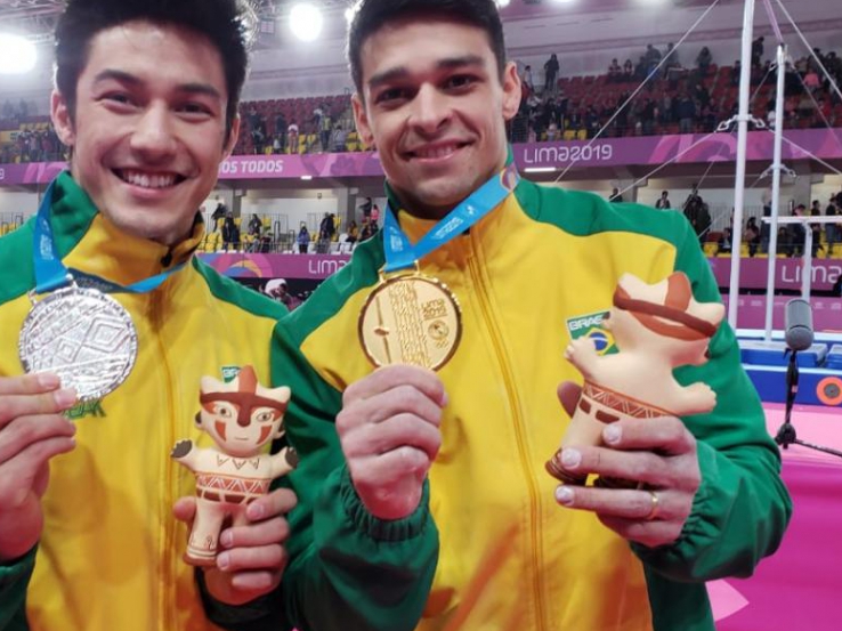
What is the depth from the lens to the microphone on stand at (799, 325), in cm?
421.1
